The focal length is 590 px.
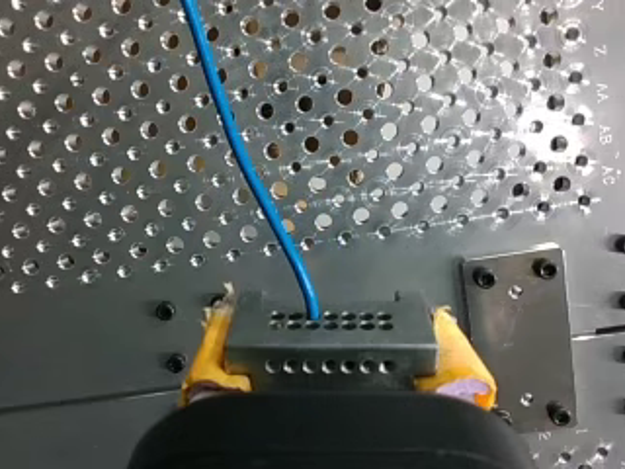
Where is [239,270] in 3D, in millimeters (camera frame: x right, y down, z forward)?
(-39, 19, 313)

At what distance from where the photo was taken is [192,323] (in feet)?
1.050

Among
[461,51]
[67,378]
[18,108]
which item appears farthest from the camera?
[67,378]

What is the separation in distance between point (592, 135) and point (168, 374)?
25.4 centimetres

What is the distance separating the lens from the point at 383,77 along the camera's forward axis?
0.949 feet

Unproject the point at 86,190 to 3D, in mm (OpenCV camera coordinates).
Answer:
(-118, -23, 310)

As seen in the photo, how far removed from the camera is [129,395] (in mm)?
332

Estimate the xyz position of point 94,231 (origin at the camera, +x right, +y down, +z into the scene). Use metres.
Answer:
(-0.115, -0.001, 0.314)

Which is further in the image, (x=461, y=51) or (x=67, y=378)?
(x=67, y=378)

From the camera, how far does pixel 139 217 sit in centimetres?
31.1

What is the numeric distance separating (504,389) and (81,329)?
0.232 m

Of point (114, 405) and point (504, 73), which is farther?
point (114, 405)

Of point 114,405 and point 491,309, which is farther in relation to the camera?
point 114,405

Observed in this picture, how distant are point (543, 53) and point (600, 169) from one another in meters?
0.063

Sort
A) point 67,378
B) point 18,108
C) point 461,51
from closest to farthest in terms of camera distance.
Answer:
point 461,51, point 18,108, point 67,378

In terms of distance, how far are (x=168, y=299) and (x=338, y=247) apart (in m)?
0.097

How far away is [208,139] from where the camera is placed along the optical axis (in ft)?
0.993

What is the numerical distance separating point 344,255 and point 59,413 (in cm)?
18.7

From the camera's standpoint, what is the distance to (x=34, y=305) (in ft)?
1.064

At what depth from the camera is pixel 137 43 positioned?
297 mm

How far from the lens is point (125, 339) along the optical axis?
1.065 ft

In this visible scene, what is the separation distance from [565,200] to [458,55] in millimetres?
90

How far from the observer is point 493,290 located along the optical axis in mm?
301
